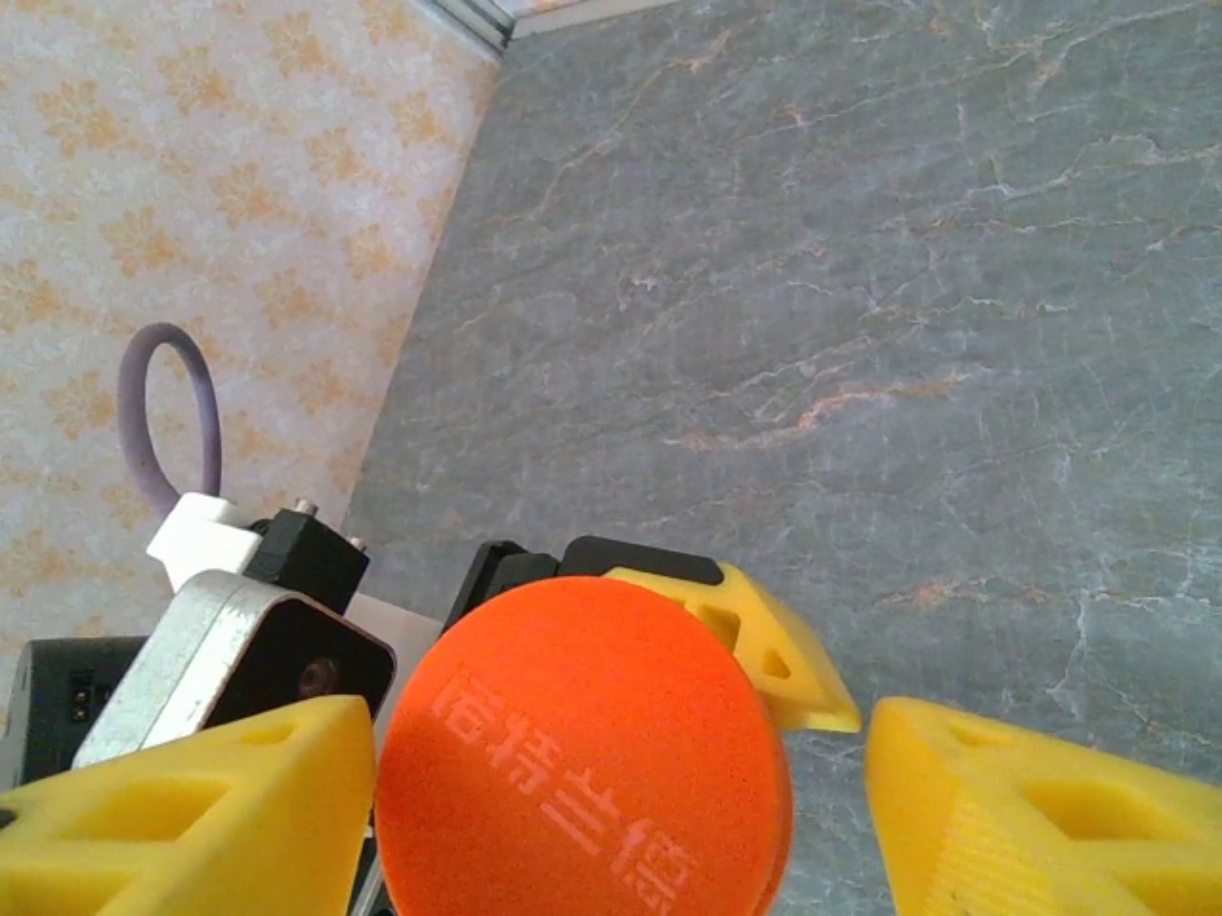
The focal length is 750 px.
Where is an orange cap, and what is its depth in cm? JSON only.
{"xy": [583, 762], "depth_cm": 8.7}
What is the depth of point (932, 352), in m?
0.368
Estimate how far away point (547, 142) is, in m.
0.634
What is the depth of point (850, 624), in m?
0.365
